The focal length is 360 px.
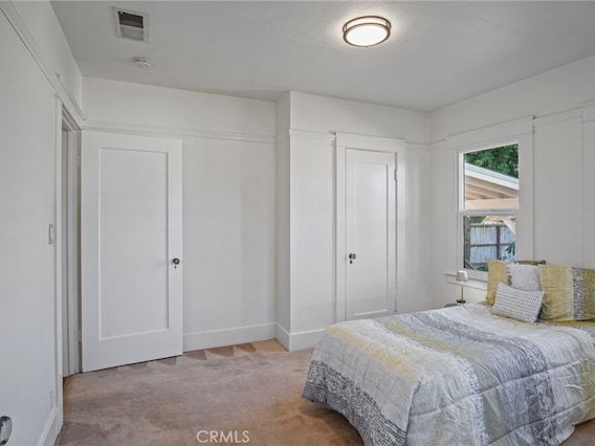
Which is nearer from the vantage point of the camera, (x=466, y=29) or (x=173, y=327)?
(x=466, y=29)

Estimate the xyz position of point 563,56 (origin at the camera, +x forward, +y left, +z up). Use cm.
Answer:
(278, -210, 132)

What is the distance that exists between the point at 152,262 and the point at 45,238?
136 centimetres

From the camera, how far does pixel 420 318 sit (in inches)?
107

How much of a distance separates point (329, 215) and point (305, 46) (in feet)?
5.70

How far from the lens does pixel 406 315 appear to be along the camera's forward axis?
110 inches

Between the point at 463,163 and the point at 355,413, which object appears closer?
the point at 355,413

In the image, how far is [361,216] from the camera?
159 inches

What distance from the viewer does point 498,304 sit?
9.60ft

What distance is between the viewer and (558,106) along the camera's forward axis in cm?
304

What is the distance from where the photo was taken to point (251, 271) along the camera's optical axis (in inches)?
156

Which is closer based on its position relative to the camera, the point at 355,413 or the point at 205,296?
the point at 355,413

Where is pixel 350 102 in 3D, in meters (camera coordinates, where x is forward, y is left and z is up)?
(3.96, -0.59, 1.34)

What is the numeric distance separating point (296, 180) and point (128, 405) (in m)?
2.41

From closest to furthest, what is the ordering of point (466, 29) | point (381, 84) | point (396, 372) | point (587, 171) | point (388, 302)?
point (396, 372), point (466, 29), point (587, 171), point (381, 84), point (388, 302)

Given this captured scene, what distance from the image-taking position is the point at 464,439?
1.77 metres

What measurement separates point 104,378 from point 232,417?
136cm

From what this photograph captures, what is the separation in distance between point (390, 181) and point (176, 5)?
9.24 ft

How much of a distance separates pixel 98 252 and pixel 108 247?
0.09 meters

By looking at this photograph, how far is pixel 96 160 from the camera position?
10.7 ft

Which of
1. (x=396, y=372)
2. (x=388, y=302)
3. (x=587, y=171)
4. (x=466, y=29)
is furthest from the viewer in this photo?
(x=388, y=302)

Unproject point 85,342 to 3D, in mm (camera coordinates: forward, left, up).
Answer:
(3230, 1880, -1065)

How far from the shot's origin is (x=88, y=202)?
3.25 metres
